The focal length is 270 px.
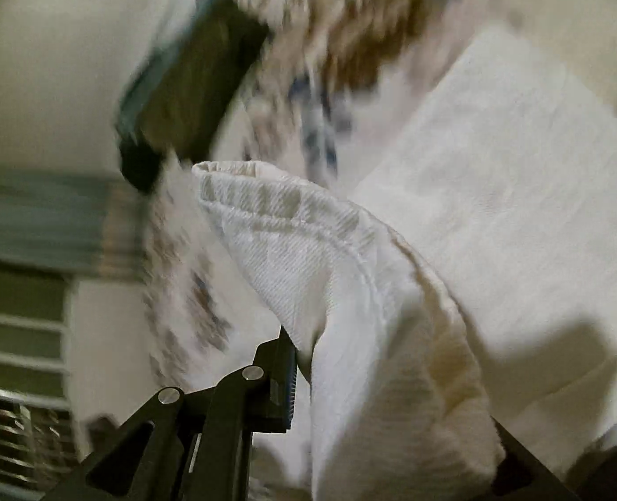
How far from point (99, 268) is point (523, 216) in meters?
2.01

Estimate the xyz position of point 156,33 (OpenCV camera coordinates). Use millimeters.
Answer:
(-960, -1356, 1128)

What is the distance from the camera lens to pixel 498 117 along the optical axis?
119mm

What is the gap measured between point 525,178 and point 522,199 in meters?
0.01

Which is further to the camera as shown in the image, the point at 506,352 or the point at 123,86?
the point at 123,86

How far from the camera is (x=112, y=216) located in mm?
1674

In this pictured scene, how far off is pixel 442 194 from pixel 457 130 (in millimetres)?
43

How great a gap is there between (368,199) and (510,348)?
0.14 m

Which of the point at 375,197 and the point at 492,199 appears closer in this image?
the point at 492,199

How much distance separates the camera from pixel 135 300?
150.9 cm

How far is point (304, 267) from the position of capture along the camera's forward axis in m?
0.10

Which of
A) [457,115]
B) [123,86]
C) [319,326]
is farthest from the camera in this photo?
[123,86]

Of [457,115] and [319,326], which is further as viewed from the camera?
[457,115]

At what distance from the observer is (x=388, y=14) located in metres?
0.18

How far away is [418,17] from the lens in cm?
15.3

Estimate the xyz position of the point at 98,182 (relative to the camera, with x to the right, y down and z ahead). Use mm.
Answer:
(-1683, -533, 1700)

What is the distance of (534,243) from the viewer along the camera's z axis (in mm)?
110

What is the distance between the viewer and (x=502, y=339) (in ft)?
0.40

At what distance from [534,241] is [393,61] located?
17.1cm

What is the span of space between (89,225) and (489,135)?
2187 mm

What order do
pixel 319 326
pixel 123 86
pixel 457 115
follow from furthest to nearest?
pixel 123 86 → pixel 457 115 → pixel 319 326

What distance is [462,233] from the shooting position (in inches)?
5.66

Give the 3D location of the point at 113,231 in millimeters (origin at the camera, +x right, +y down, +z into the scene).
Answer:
(-1400, -129, 1637)
